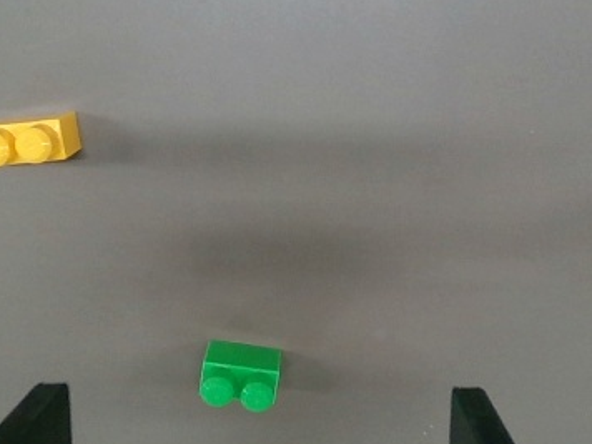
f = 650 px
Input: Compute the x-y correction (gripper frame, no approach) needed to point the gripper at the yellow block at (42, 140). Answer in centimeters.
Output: It's 18.0 cm to the left and 4.7 cm up.
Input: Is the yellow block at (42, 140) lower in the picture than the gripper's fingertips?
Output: No.
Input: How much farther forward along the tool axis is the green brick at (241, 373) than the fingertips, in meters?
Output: The green brick at (241, 373): 0.344 m.
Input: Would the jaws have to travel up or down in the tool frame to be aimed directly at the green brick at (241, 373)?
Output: In the gripper's frame, the vertical direction toward the green brick at (241, 373) is down.
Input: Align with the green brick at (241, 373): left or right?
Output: Hmm, left.
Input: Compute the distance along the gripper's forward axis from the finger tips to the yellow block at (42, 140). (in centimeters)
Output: That'd be 30.6 cm.
